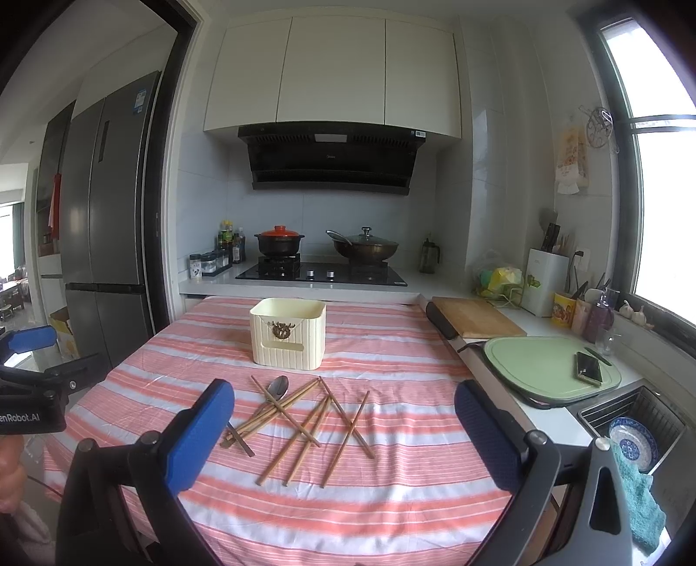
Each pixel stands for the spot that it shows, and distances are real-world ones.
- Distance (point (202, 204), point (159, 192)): 337 mm
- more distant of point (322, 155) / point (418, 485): Point (322, 155)
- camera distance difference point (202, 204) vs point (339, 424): 732 mm
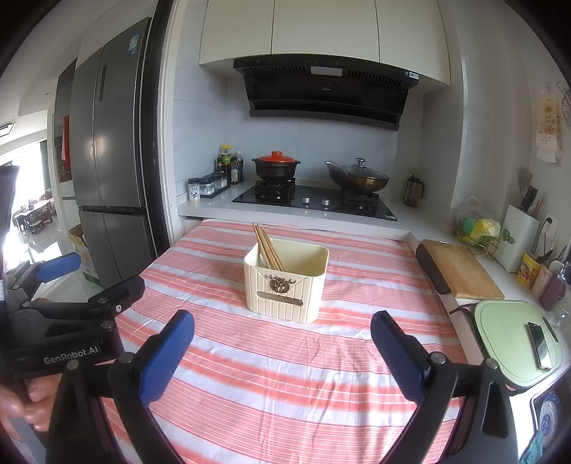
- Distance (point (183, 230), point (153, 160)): 376 mm
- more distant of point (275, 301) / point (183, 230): Point (183, 230)
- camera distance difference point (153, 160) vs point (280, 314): 324 mm
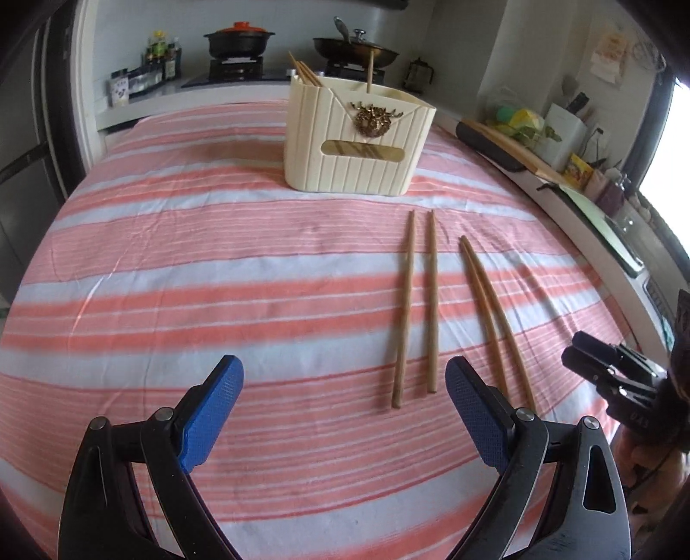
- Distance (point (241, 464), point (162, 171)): 355 mm
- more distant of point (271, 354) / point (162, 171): Point (162, 171)
